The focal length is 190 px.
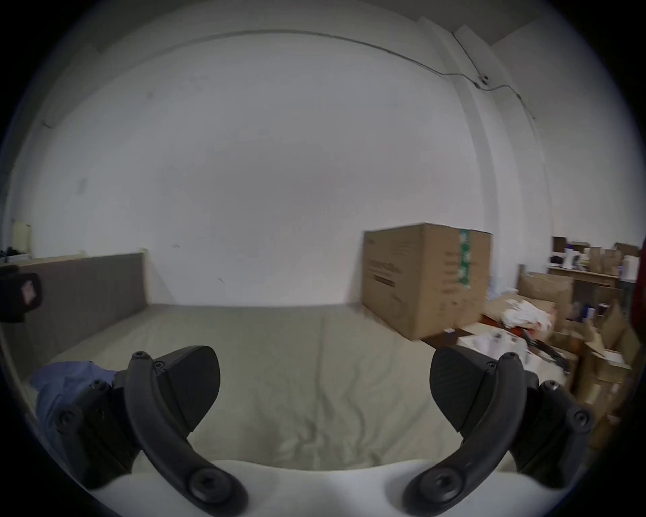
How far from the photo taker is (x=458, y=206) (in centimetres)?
137.3

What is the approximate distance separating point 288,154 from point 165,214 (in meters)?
0.924

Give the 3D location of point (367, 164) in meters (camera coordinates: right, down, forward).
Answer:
(0.310, -0.652, 1.197)

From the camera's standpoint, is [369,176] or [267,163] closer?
[267,163]

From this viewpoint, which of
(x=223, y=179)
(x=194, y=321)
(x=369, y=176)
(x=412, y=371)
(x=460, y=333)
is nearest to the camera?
(x=412, y=371)

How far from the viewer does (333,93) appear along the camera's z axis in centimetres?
110.0

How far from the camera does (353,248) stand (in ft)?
4.081

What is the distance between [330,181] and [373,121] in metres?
0.638

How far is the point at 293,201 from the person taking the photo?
44.85 inches

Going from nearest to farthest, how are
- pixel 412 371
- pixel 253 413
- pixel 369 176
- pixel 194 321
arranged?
pixel 253 413
pixel 412 371
pixel 194 321
pixel 369 176

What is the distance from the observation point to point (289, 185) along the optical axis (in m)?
1.124

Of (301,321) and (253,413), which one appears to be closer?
(253,413)

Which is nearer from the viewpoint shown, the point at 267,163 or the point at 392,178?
the point at 267,163

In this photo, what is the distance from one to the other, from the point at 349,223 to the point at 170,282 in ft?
4.208

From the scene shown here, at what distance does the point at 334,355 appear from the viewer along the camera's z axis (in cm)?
59.2

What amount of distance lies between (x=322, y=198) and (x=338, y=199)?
104mm

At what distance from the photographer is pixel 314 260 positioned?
3.942 ft

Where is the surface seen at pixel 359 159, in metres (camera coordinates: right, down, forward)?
(0.250, -0.684, 1.184)

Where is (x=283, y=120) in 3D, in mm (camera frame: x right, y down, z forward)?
(-271, -944, 1066)

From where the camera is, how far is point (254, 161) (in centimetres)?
106.5

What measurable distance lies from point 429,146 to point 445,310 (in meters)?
1.349

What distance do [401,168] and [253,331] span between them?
141.2 cm

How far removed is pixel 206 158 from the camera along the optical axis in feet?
3.275
